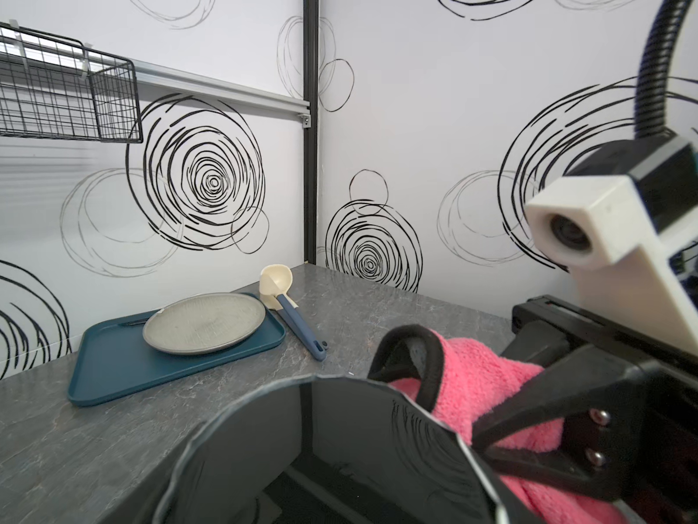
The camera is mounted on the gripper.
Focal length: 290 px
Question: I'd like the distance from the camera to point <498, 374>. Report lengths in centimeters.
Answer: 14.3cm

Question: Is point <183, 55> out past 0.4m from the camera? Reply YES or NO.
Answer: YES

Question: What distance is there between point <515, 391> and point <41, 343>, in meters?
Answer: 0.656m

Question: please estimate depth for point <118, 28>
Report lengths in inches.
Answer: 17.6in

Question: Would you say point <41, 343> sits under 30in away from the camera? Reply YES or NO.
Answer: YES

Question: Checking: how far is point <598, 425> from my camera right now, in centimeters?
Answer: 13.9cm

